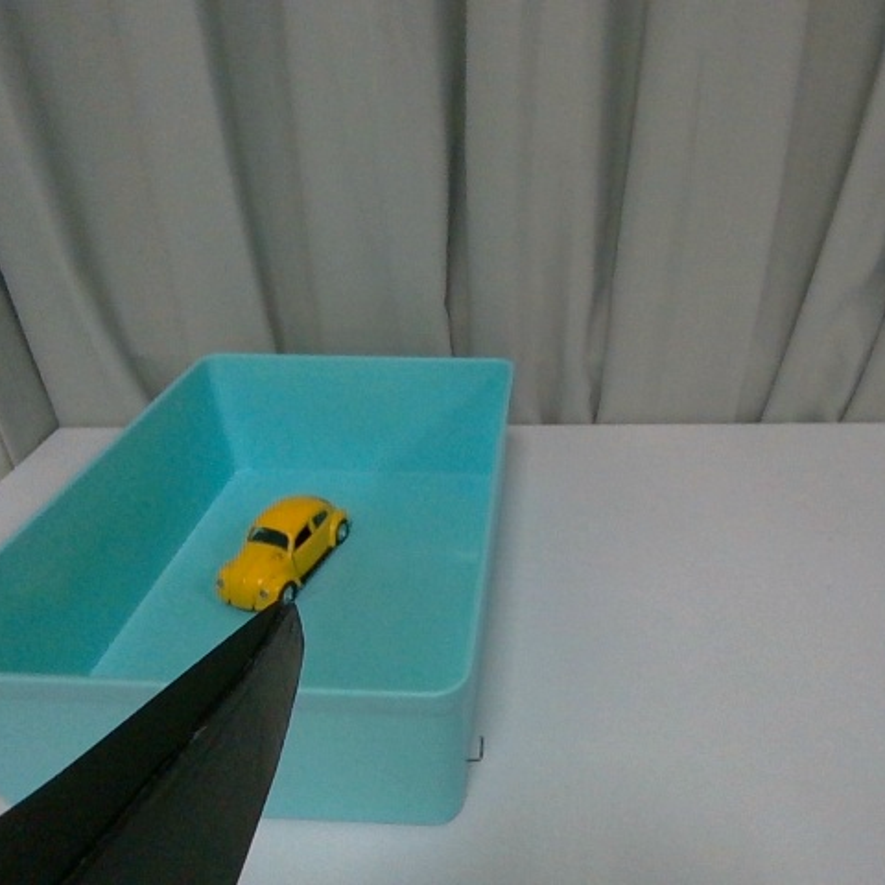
Prompt: What tool-frame translation puts the tip on the teal box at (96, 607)? Reply in plain English.
Response: It needs 255 mm left, 222 mm down and 247 mm forward.

Prompt: Where does the toy at (301, 530) sit, left or right, with respect to the gripper? Reply in plain English.
Response: Left.

Prompt: Can you tell how far the toy at (301, 530) is from the camera? Reply in plain English.
Response: Close to 459 mm.

